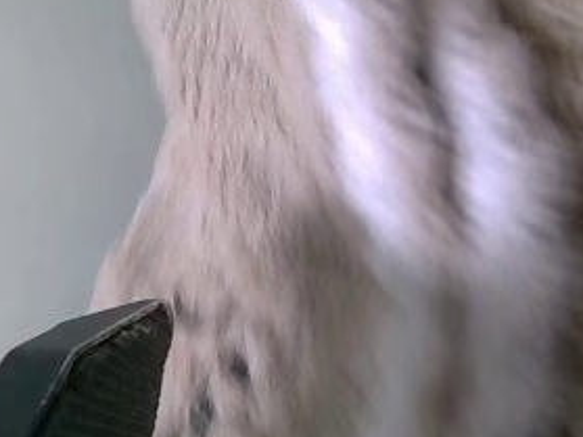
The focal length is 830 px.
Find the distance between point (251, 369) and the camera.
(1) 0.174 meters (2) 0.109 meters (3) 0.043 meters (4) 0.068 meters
(2)
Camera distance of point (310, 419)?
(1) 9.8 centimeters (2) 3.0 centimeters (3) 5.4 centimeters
(1)
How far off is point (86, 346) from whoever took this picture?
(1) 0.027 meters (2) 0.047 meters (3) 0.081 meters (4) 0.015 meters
(3)
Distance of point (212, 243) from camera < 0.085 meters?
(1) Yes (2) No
(2)
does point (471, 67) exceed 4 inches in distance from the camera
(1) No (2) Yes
(1)
